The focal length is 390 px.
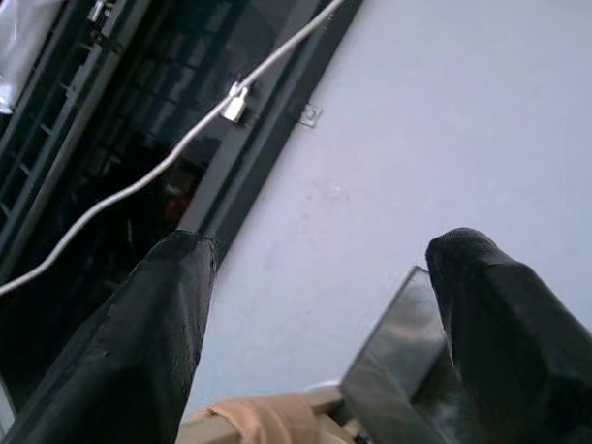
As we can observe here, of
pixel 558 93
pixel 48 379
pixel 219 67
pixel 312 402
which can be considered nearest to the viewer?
pixel 48 379

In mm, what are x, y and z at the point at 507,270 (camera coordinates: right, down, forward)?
(40, 9, 75)

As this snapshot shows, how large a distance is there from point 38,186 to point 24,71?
367 millimetres

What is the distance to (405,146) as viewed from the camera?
0.604 meters

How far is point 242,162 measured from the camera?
2.293 ft

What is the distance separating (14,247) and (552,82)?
4.308 feet

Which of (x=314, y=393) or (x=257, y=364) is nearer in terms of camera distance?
(x=314, y=393)

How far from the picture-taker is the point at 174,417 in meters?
0.072

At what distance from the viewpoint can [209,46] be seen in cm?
104.8

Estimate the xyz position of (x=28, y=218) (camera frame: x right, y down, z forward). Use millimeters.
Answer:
(-762, -10, 1102)

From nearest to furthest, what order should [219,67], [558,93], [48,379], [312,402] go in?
[48,379], [312,402], [558,93], [219,67]

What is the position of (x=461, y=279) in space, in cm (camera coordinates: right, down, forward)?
(3.5, 1.2, 8.3)

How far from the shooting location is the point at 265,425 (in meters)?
0.279

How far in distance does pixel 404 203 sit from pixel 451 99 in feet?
0.551

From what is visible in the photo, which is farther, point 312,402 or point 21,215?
point 21,215

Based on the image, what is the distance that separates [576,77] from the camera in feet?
1.641

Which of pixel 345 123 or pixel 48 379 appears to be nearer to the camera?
pixel 48 379

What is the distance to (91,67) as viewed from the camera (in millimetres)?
1062

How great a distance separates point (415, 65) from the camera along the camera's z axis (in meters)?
0.625

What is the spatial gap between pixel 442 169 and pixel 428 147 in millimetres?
41

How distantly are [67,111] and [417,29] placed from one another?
94.7cm

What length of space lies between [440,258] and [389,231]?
0.502m

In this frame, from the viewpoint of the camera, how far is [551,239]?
470 millimetres
